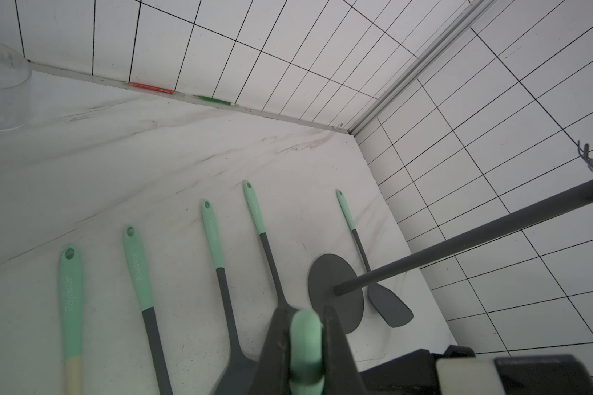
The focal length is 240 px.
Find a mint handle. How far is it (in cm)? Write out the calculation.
Pixel: (133, 244)
Endpoints: (128, 225), (148, 308)
Span in pixels = sqrt((148 - 128)^2 + (308 - 225)^2) = 85 px
Real span: about 10.4 cm
Distance = focal length * real span / span in pixels = 240 * 10.4 / 85 = 29.4 cm
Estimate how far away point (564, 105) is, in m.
0.515
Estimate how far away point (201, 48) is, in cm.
46.6
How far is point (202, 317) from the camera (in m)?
0.330
